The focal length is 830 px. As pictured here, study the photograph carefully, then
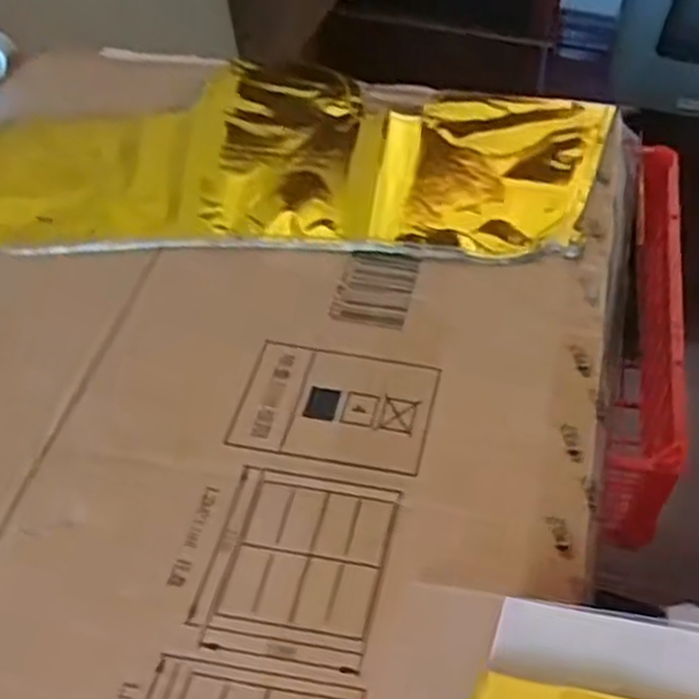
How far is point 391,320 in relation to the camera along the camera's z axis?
438 mm

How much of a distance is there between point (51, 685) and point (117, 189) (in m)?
0.29

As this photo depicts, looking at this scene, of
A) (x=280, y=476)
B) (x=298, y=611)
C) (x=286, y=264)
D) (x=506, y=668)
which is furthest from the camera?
(x=286, y=264)

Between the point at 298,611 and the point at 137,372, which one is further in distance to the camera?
the point at 137,372

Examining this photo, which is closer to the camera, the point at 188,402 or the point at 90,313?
the point at 188,402

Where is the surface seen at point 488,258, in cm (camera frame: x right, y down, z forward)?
(8.0, -5.0, 46.3)

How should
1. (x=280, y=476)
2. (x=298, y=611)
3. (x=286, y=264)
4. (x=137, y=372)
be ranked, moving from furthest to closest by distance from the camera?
(x=286, y=264) → (x=137, y=372) → (x=280, y=476) → (x=298, y=611)

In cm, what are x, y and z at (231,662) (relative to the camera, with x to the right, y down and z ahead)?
(-4.4, 12.2, 32.4)

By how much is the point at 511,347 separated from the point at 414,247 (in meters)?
0.09

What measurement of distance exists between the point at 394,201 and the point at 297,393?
0.504ft

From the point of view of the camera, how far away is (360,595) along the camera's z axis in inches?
13.28

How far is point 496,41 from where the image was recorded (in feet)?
6.67

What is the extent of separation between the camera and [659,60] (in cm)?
180.6

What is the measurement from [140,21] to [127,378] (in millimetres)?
1297

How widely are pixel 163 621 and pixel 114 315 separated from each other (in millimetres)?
173

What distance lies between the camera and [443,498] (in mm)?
366

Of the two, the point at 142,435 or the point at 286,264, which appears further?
the point at 286,264

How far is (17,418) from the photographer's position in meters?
0.41

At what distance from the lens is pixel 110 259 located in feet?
1.57

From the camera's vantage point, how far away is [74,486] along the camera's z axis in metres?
0.38

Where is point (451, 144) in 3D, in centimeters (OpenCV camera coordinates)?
(6.8, -13.0, 53.6)

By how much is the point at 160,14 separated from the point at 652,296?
1.05 meters

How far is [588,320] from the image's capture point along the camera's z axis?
431 millimetres
